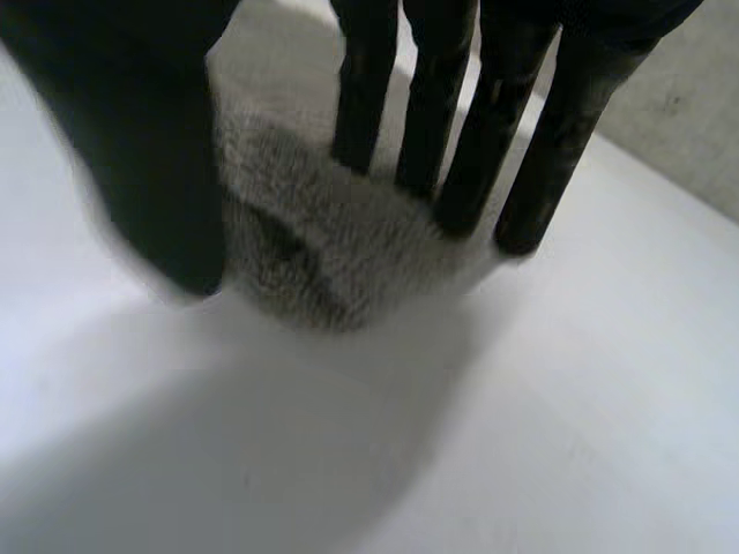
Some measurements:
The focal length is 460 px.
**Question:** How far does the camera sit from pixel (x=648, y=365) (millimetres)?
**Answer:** 305

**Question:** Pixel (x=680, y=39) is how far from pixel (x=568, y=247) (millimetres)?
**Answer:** 353

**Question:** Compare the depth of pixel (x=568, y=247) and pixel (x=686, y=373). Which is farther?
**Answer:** pixel (x=568, y=247)

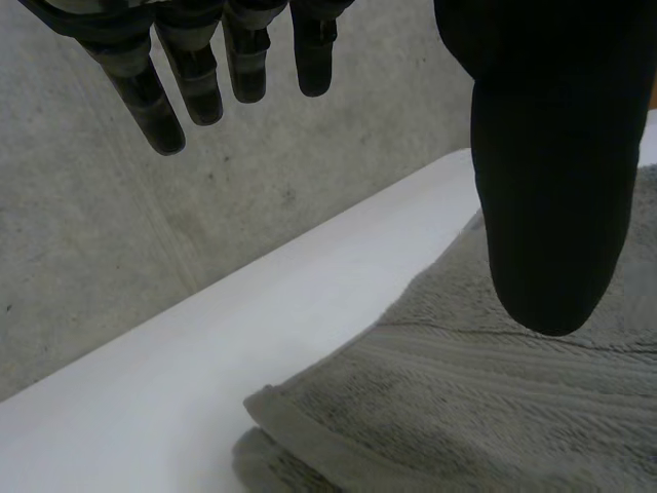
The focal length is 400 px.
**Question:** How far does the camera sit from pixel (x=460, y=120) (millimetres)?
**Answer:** 941

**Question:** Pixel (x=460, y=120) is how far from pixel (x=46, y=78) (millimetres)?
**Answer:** 799

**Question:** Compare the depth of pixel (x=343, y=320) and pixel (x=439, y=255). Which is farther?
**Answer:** pixel (x=439, y=255)

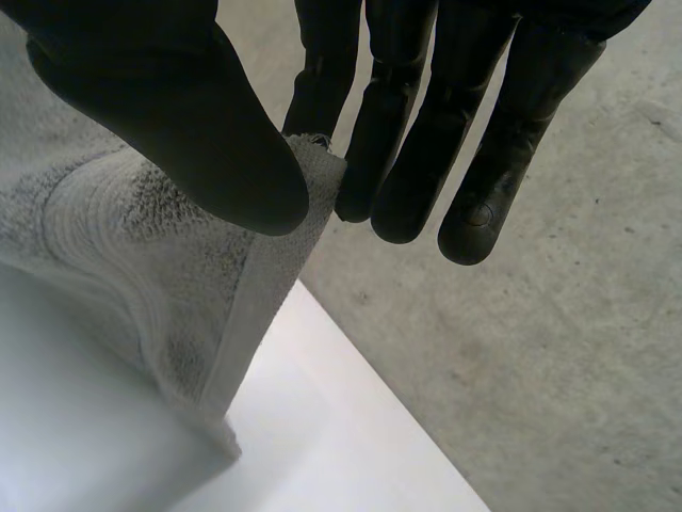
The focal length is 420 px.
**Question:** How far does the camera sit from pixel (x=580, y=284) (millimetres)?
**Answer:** 611

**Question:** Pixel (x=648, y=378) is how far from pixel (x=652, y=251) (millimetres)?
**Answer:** 179

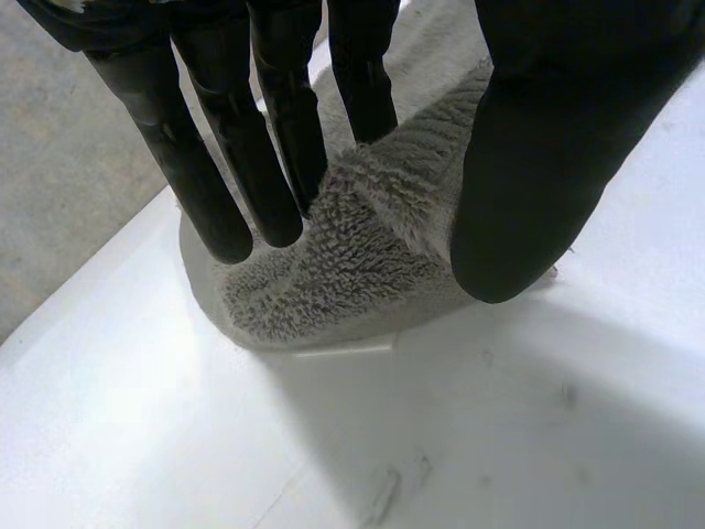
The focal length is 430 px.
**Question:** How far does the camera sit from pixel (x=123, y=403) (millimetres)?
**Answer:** 244

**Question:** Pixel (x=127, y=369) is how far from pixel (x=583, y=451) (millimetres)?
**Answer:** 261

